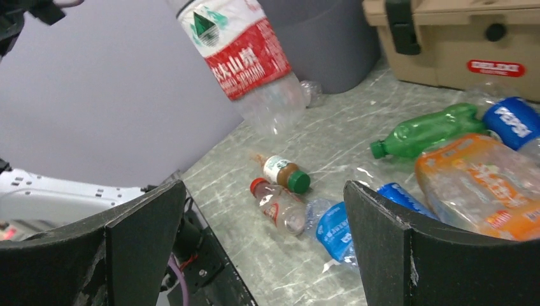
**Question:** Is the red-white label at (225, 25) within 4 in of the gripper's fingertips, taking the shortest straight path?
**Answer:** no

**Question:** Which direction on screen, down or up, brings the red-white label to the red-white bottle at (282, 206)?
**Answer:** down

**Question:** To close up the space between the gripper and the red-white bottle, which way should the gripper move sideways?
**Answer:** right

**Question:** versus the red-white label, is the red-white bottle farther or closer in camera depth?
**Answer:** farther

